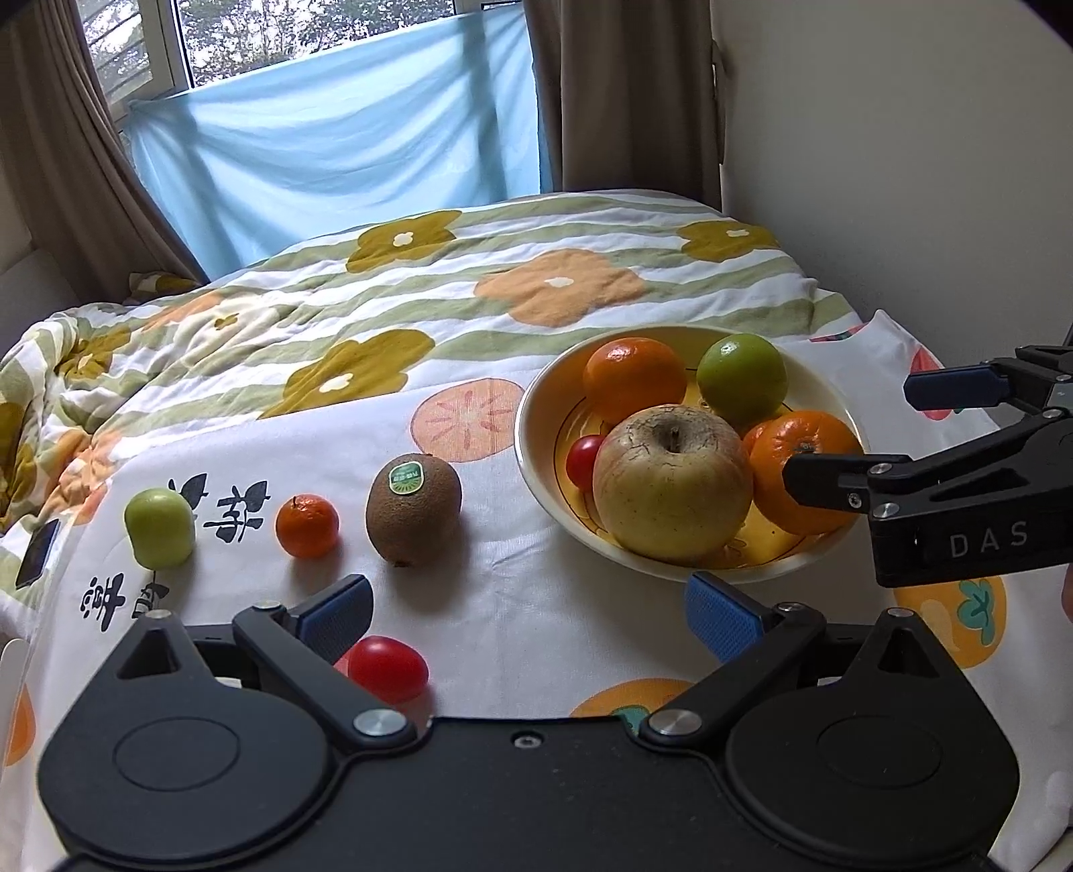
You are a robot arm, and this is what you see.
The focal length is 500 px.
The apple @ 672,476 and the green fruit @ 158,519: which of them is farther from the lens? The green fruit.
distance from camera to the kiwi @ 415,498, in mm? 242 mm.
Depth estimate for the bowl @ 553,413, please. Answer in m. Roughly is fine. 0.30 m.
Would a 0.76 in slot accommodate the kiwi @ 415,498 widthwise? No.
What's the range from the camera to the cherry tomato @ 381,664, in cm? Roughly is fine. 19 cm.
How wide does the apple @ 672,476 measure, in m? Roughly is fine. 0.07 m.
